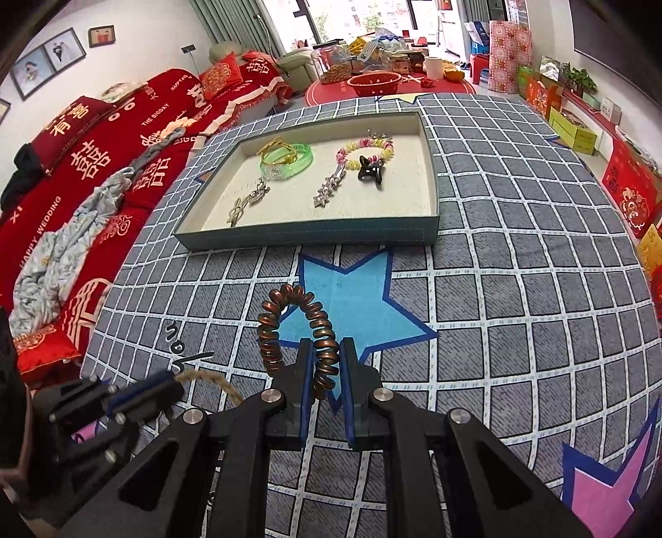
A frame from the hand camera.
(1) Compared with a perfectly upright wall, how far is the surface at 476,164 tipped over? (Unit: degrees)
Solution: 90
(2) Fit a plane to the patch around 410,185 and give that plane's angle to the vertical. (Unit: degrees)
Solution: 88
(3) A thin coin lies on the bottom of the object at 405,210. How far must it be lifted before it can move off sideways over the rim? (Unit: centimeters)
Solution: 3
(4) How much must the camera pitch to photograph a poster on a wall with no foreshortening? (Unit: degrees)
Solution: 53
